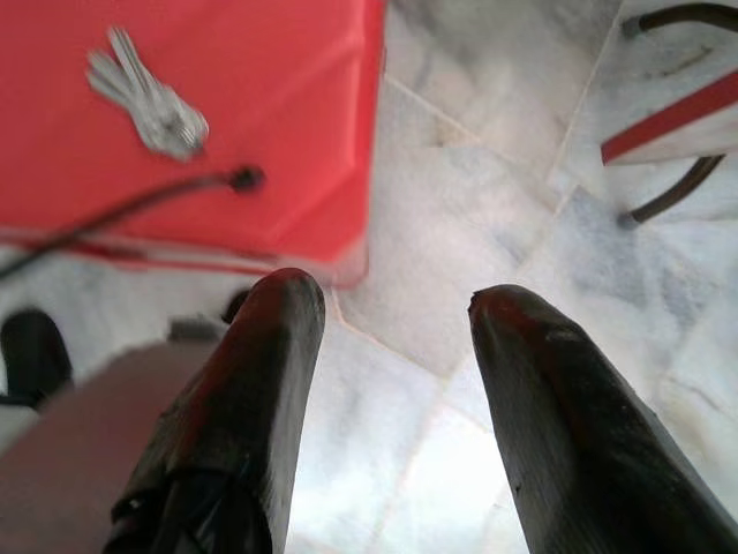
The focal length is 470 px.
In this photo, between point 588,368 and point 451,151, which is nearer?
point 588,368

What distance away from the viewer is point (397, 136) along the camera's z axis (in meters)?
0.64

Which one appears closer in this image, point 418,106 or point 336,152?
point 336,152

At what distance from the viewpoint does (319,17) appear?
191 mm

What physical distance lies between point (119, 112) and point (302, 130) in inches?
2.83

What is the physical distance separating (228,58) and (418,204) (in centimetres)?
47.5

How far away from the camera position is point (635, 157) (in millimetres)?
384

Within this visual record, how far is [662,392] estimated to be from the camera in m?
0.69

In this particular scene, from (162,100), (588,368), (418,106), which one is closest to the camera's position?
(588,368)

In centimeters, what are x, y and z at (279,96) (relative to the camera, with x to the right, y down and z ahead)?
(-3.5, -7.1, 19.0)

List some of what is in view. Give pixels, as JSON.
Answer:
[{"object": "black cable", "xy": [128, 212]}]

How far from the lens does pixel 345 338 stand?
639 mm

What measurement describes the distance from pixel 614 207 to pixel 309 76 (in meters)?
0.62

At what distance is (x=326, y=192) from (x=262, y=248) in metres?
0.04

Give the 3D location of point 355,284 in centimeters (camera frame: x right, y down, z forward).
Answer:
(-1.3, 1.9, 64.0)

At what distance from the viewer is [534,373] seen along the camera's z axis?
6.8cm

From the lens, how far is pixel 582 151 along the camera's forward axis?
66.5 centimetres

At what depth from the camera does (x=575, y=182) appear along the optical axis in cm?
66.6
